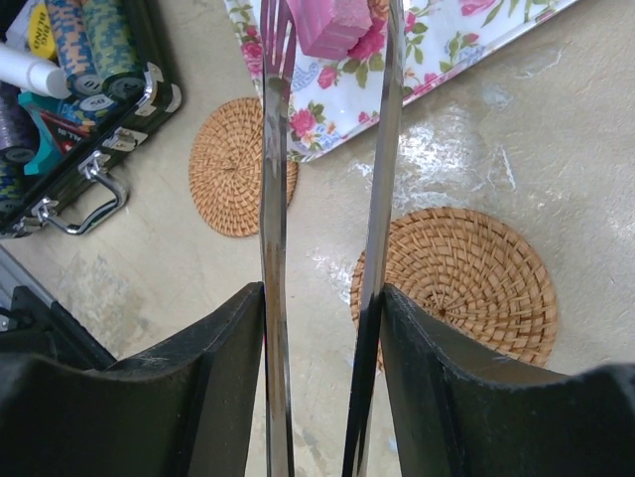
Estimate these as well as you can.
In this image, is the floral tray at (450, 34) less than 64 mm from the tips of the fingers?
No
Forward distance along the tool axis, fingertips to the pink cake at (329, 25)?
To be level with the pink cake at (329, 25), the gripper must still advance 5.4 in.
